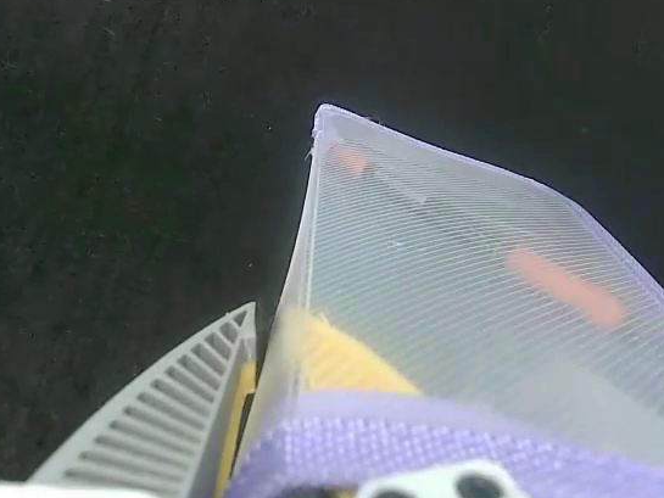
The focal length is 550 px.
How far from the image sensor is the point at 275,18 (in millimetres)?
254

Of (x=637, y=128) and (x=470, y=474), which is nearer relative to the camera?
(x=470, y=474)

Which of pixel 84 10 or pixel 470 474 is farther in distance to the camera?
pixel 84 10

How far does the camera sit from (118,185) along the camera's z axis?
24.3 cm

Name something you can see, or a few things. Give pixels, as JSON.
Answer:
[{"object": "pouch", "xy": [485, 298]}]

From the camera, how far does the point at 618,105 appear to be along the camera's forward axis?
0.283 metres

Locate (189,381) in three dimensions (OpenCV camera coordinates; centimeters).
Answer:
(-2.6, 2.4, 10.3)

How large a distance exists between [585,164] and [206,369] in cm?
23.9

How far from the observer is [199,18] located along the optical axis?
0.815ft

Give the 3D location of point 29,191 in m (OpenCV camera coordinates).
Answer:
(-0.130, -0.025, 0.237)

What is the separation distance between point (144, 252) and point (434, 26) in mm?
174

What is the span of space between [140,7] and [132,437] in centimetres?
21.5

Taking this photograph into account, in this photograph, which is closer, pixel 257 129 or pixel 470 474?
pixel 470 474

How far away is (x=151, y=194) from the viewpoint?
0.805 feet

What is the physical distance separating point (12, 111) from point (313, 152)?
131 millimetres

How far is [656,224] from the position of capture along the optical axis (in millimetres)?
287

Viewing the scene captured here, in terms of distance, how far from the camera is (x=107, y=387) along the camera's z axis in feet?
0.800

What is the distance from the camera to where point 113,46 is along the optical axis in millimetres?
243
